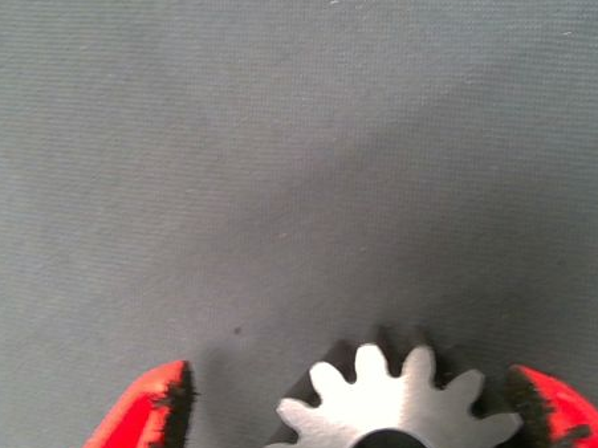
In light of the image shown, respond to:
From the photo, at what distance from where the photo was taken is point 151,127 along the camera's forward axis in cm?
11.4

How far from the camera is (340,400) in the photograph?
0.09 m

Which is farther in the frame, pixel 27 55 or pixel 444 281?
pixel 27 55

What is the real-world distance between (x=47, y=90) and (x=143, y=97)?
0.080 ft

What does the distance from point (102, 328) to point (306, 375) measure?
0.05 m

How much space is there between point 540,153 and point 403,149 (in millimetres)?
25

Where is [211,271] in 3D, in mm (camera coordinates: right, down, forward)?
(-18, 10, 109)

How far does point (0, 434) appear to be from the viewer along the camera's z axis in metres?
0.12

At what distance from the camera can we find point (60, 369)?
0.12m

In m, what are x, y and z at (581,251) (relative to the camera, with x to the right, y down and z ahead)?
(0.052, 0.005, 0.095)

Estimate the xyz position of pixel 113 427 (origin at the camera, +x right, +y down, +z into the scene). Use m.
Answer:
(-0.027, 0.029, 0.072)

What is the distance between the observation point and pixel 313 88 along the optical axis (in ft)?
0.35

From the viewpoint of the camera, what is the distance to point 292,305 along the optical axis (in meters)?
0.10

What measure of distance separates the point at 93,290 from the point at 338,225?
57mm

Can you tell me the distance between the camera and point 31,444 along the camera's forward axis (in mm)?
115

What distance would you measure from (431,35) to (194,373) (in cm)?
8.4

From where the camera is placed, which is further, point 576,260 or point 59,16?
point 59,16

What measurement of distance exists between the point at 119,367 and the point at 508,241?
0.09 m

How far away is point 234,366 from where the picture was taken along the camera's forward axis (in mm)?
106

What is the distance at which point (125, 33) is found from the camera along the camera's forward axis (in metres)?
0.12
